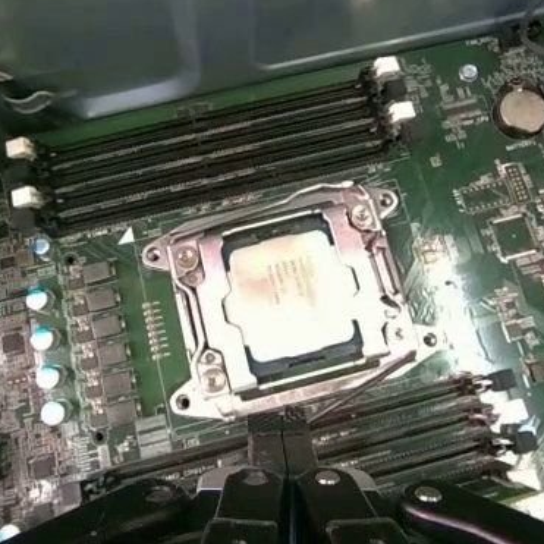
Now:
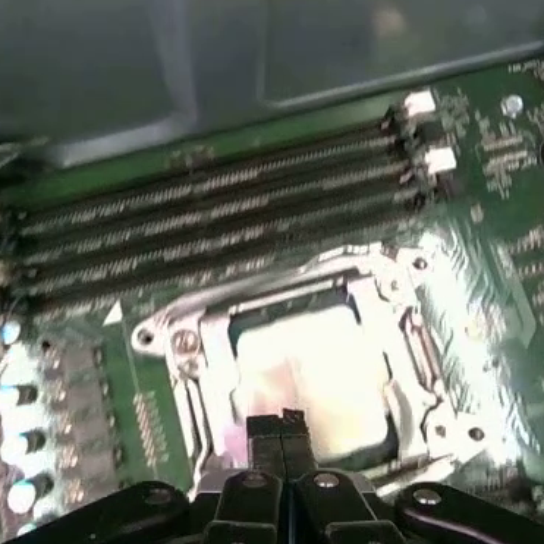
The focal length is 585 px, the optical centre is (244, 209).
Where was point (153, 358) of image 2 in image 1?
[159, 272]
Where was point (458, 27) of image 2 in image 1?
[416, 0]
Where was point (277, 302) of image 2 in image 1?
[264, 226]
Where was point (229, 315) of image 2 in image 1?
[223, 238]
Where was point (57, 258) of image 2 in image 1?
[82, 189]
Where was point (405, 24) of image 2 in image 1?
[374, 0]
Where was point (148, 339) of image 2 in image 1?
[156, 257]
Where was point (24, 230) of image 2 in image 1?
[54, 167]
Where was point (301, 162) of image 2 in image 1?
[287, 115]
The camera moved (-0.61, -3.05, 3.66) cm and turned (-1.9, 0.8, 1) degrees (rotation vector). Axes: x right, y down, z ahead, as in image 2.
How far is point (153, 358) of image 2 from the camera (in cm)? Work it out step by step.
Same point in image 1: (159, 272)
Lens distortion: small
Without the rotation = (159, 272) rotated by (1.9, -0.8, -1) degrees = (152, 254)
Disparity in y = 254 − 358 = -104 px
Pixels from centre = 254 − 209 = 45 px
Depth = (focal length × move down − pixels from centre × move ahead) / disparity = (585 × (-3.05) − 45 × 3.66) / (-104) = (-1784.25 − 164.7) / (-104) = -1948.95 / (-104) = 18.7 cm
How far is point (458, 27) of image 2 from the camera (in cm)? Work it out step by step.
Same point in image 1: (416, 0)
Lens distortion: small
Without the rotation = (416, 0) rotated by (1.9, -0.8, -1) degrees = (405, -24)
Disparity in x = 405 − 458 = -53 px
Pixels from centre = 405 − 244 = 161 px
Depth = (focal length × move right − pixels from centre × move ahead) / disparity = (585 × (-0.61) − 161 × 3.66) / (-53) = (-356.85 − 589.26) / (-53) = -946.11 / (-53) = 17.9 cm
